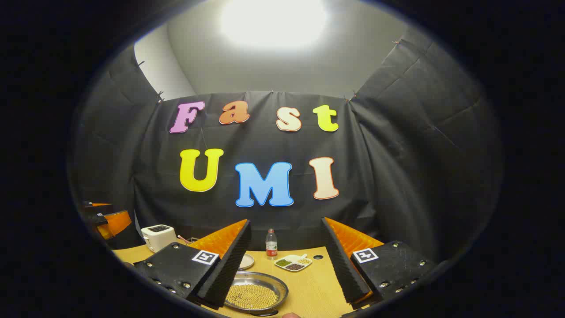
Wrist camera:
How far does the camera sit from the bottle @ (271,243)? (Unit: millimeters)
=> 622
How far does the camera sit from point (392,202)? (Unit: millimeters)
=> 567
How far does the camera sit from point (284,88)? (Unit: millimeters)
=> 2190
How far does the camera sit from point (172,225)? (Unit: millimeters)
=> 669
